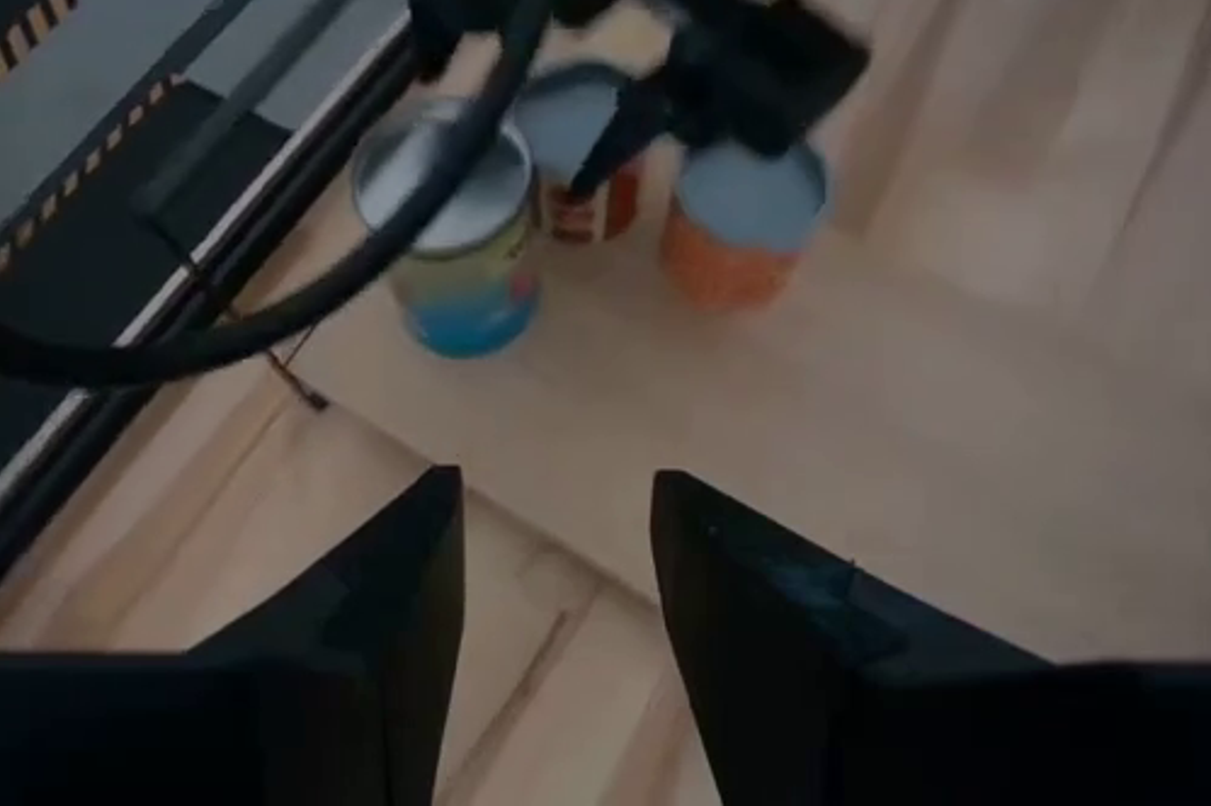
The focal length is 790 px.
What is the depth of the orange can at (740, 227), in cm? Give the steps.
Physical size ≈ 6.0 cm
Endpoints: (666, 225), (817, 230)
Apparent size = √((817 - 666)² + (230 - 225)²) = 151 px
Distance from the camera = focal length · physical size / apparent size = 790 · 6.0 / 151 = 31.4 cm
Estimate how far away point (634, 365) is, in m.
0.36
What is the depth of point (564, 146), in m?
0.34
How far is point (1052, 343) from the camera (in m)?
0.34
